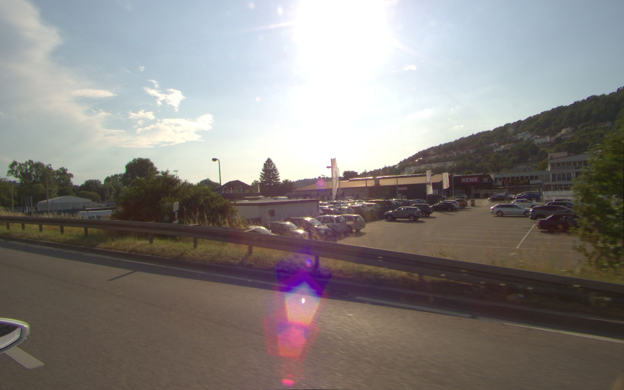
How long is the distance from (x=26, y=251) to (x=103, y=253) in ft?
9.42

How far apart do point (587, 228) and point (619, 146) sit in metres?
2.02

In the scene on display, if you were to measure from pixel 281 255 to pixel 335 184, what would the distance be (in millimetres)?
25300

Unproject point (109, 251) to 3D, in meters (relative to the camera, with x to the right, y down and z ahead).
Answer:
(-5.78, 1.37, 9.07)

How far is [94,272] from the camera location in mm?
6805

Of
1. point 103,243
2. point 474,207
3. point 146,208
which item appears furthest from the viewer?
point 474,207

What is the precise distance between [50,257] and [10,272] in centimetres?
200

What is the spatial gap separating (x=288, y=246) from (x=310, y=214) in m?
23.6

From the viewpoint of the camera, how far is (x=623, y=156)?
6627mm

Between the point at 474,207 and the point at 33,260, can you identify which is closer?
the point at 33,260

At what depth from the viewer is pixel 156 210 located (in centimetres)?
1307

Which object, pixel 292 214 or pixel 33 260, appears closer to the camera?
pixel 33 260

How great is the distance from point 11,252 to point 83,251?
7.20ft

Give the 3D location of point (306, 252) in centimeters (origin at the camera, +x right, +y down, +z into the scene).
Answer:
(-11, 99, 630)

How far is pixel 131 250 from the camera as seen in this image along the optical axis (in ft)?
29.2

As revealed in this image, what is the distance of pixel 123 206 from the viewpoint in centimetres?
1369

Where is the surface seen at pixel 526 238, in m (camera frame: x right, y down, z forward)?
(14.86, 2.49, 22.17)

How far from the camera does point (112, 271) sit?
22.8 ft

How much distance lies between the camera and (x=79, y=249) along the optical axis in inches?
393

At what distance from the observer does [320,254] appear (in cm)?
612

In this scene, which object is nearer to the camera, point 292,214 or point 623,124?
point 623,124

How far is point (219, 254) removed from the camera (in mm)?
7721

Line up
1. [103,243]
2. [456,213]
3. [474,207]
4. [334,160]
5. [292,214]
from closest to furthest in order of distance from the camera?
[103,243] → [292,214] → [334,160] → [456,213] → [474,207]
